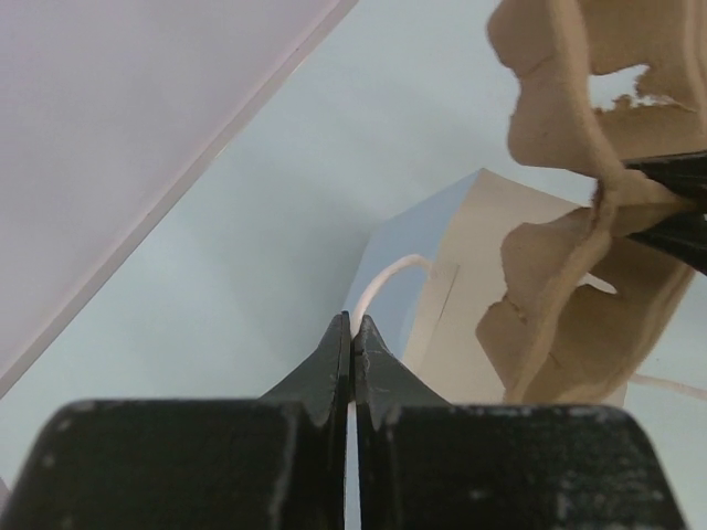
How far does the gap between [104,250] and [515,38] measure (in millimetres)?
597

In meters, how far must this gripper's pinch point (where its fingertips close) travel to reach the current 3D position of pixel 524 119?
0.103

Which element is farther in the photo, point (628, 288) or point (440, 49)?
point (440, 49)

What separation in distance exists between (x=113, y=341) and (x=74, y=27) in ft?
1.219

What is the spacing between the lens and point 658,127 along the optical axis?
0.179 meters

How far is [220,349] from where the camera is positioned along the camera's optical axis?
53.8cm

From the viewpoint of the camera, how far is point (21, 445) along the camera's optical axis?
22.53 inches

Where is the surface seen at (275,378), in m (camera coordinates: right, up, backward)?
(-0.098, -0.132, -0.519)

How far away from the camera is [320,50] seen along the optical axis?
1.914ft

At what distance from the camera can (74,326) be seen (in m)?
0.585

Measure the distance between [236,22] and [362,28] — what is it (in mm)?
168

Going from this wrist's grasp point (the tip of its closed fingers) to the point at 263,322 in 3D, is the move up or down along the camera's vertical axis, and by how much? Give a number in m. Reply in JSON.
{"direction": "down", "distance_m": 0.050}

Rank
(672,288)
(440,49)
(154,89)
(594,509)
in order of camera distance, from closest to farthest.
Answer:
(594,509) → (672,288) → (154,89) → (440,49)

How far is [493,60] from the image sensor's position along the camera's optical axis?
53.3cm

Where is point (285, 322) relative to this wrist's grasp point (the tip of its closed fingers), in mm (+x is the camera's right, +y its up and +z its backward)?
(-86, -49, -378)

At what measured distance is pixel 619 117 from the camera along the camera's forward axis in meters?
0.186

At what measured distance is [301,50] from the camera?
590 mm

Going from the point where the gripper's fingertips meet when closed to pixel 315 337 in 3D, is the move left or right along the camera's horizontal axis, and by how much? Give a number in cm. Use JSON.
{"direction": "left", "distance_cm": 4.8}

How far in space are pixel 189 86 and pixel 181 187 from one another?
13.6 centimetres

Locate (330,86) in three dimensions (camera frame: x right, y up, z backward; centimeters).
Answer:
(-3.5, 24.1, -57.1)

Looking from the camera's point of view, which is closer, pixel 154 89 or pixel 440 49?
pixel 154 89

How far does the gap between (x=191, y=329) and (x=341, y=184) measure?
266mm

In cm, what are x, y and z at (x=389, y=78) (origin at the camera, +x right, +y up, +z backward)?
(4.1, 24.5, -55.7)

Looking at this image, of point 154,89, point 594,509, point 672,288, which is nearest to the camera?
point 594,509

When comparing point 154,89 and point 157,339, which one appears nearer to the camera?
point 154,89

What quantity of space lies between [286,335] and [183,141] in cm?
29.0

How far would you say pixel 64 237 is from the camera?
1.733ft
